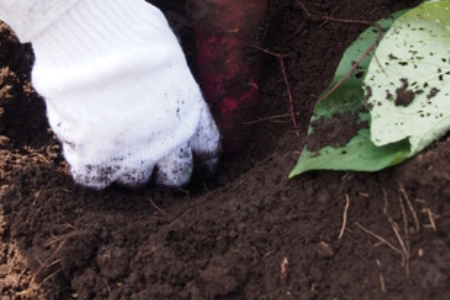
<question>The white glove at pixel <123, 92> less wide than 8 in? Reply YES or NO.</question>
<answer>YES.</answer>
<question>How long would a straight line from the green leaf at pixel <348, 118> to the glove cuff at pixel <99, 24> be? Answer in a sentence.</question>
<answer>As the crow flies, the green leaf at pixel <348, 118> to the glove cuff at pixel <99, 24> is 6.3 in.</answer>
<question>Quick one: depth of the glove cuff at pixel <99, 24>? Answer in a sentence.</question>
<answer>In this image, the depth of the glove cuff at pixel <99, 24> is roughly 25.2 in.</answer>
